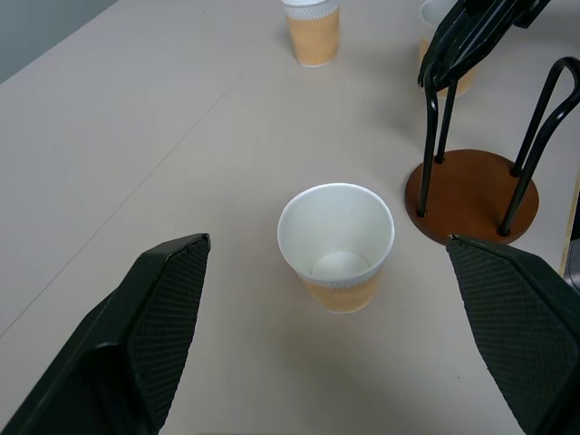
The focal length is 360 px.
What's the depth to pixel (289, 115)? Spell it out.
Forty-one centimetres
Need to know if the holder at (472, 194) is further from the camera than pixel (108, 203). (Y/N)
N
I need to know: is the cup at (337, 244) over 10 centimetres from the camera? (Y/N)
Y
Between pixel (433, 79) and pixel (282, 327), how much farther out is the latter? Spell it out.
Four centimetres
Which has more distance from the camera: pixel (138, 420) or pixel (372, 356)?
Pixel (372, 356)
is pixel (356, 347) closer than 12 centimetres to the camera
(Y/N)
N
